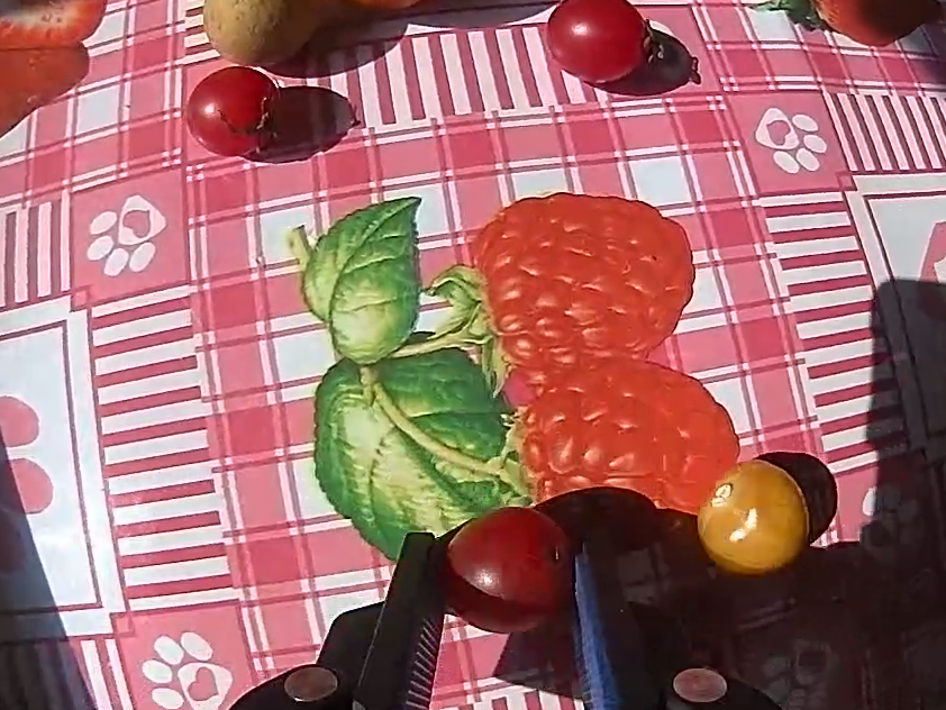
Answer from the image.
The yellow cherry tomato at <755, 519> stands two centimetres high.
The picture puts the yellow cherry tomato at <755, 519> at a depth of twelve centimetres.
